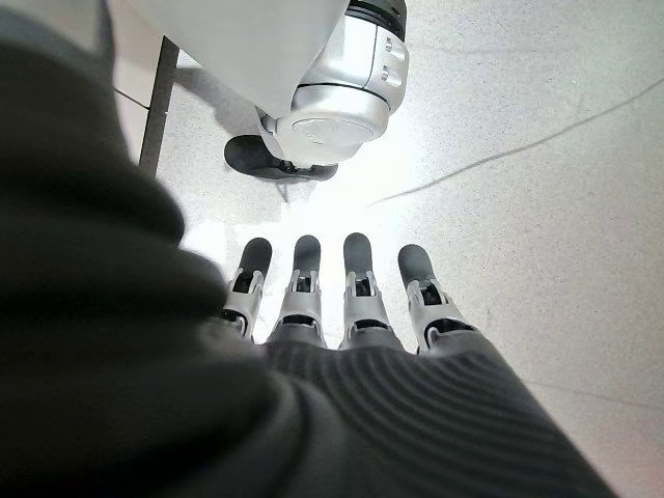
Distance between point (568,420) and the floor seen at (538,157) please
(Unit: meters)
0.432m
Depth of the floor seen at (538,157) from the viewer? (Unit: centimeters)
48.0cm
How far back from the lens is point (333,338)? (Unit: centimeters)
51.9cm
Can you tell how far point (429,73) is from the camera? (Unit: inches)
18.9in
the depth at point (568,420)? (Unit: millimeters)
499mm
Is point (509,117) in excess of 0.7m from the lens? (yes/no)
No
